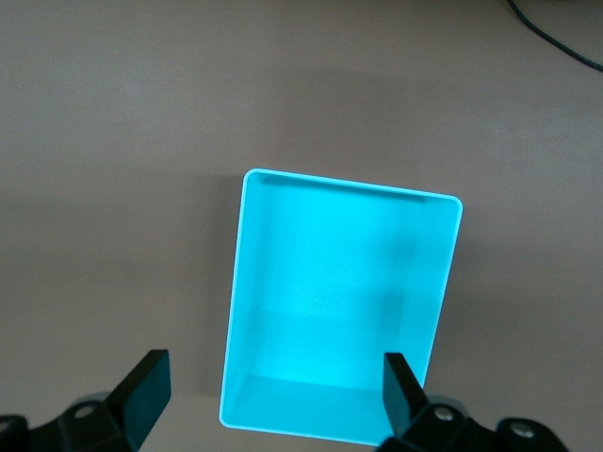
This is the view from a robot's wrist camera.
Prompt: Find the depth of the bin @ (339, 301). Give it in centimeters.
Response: 50.5 centimeters

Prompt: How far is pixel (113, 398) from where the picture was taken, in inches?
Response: 4.5 inches

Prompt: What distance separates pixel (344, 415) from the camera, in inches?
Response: 18.4 inches

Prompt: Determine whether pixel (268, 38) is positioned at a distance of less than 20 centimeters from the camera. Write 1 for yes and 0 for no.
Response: 0

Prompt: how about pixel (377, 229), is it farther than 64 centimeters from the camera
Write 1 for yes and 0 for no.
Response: 0

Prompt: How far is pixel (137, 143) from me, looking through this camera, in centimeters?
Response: 48.0 centimeters

